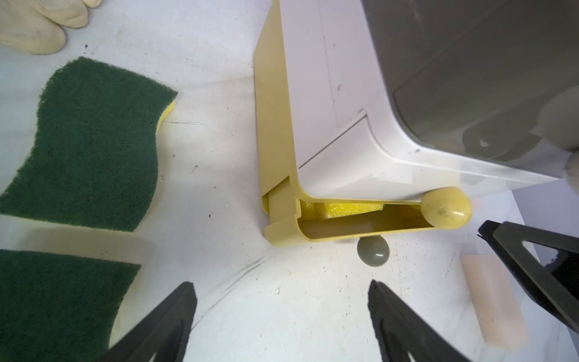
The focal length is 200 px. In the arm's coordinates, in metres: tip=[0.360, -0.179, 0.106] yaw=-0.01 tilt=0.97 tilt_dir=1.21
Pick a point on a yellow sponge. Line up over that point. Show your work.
Yellow sponge: at (332, 210)
Where the gripper would land: (236, 285)
Gap right in the picture ≈ 0.064 m
Gap up in the picture ≈ 0.054 m
Picture right, in the arm's axes = (cos(yaw), sin(yaw)) = (cos(-0.01), sin(-0.01)) = (1.000, -0.010)
Picture up, in the arm's axes = (-sin(yaw), cos(yaw)) = (0.010, 1.000)
Move = gap right · picture right + gap up · picture up = 0.064 · (1.000, -0.010) + 0.054 · (0.010, 1.000) = (0.065, 0.053) m
Target = tip + move = (0.360, -0.179) + (0.065, 0.053) = (0.425, -0.126) m
Distance to move = √(0.065² + 0.053²) = 0.084 m
Already lined up (within 0.02 m)? 0.084 ≥ 0.02, so no
